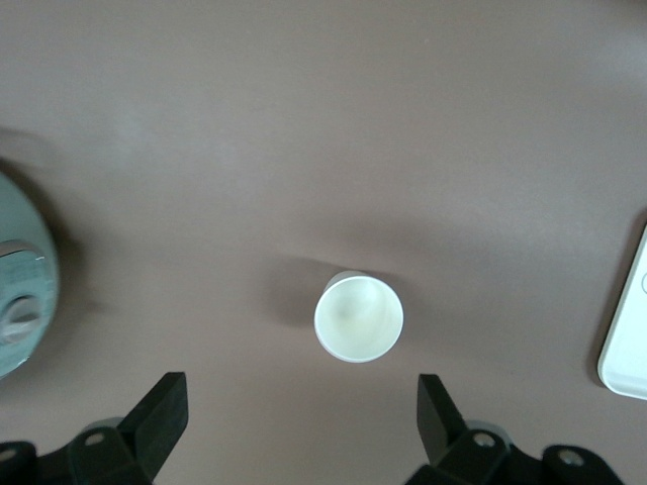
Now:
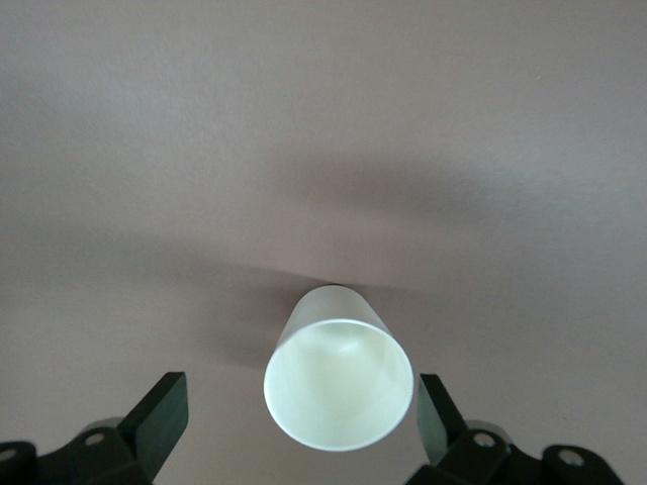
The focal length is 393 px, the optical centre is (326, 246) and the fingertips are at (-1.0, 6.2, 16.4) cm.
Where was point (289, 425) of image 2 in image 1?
[327, 343]
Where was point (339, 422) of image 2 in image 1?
[357, 347]
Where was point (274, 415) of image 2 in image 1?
[319, 337]
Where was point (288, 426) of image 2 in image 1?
[327, 344]
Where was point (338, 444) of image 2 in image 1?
[357, 357]
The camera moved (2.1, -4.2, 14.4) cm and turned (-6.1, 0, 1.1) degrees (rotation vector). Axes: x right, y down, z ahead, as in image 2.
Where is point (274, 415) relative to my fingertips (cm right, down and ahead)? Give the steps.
Same point in image 1: (319, 337)
Lens distortion: small
With the camera's turn undone = (319, 337) rotated by (6.1, 0, -1.1) degrees = (320, 294)
Shift in y = 294 − 415 = -121 px
Pixels from centre = 294 − 246 = 48 px
Depth = (focal length × move down − pixels from centre × move ahead) / shift = (393 × (-4.2) − 48 × 14.4) / (-121) = (-1650.6 − 691.2) / (-121) = -2341.8 / (-121) = 19.4 cm
Right of the camera = (x − centre x) × depth / focal length = (274 − 326) × 19.4 / 393 = -2.6 cm
Down from the camera = (y − centre y) × depth / focal length = (415 − 246) × 19.4 / 393 = 8.3 cm
Offset = (right, down, depth) − fingertips = (-2.6, 8.3, 19.4) − (-1.0, 6.2, 16.4) = (-1.6, 2.1, 3.0) cm
Between the fingers? no
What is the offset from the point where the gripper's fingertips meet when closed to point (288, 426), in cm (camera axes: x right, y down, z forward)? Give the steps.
Same point in image 1: (327, 344)
Lens distortion: small
With the camera's turn undone = (327, 344) rotated by (6.1, 0, -1.1) degrees = (328, 301)
Shift in y = 301 − 426 = -125 px
Pixels from centre = 301 − 246 = 55 px
Depth = (focal length × move down − pixels from centre × move ahead) / shift = (393 × (-4.2) − 55 × 14.4) / (-125) = (-1650.6 − 792) / (-125) = -2442.6 / (-125) = 19.5 cm
Right of the camera = (x − centre x) × depth / focal length = (288 − 326) × 19.5 / 393 = -1.9 cm
Down from the camera = (y − centre y) × depth / focal length = (426 − 246) × 19.5 / 393 = 8.9 cm
Offset = (right, down, depth) − fingertips = (-1.9, 8.9, 19.5) − (-1.0, 6.2, 16.4) = (-0.9, 2.7, 3.1) cm
Between the fingers? no
